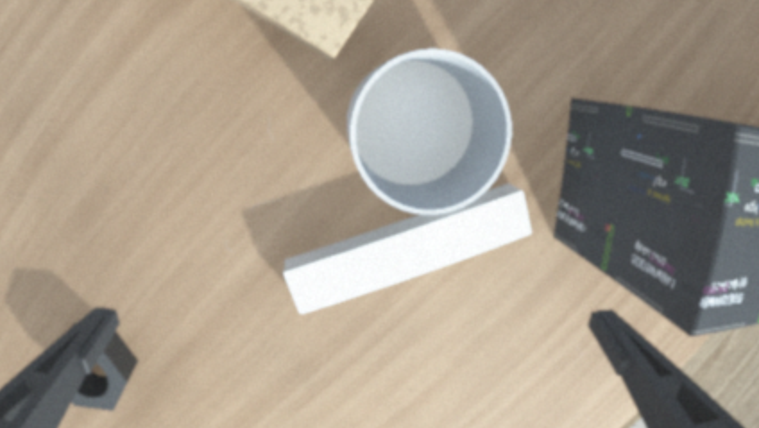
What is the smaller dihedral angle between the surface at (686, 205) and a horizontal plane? approximately 90 deg
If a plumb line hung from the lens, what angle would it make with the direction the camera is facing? approximately 18 deg
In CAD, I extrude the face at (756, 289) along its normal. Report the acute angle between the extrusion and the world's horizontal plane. approximately 90 deg
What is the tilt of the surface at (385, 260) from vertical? approximately 90 deg
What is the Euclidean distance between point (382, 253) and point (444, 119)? approximately 5.2 centimetres
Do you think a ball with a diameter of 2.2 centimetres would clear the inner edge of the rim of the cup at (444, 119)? yes
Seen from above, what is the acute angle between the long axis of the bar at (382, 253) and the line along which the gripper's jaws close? approximately 18 deg
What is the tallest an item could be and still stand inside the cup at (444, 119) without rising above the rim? approximately 2.9 centimetres
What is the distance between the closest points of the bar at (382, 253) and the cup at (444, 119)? approximately 1.1 centimetres
